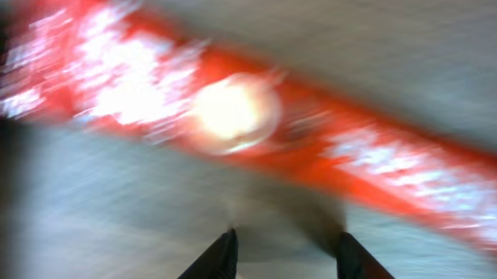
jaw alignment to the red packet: Left 46 mm, then up 55 mm
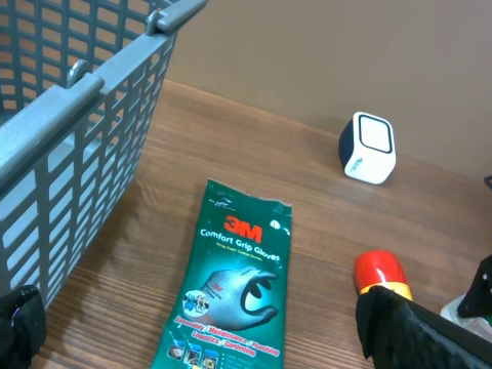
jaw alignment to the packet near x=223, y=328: Right 19 mm, then down 223 mm
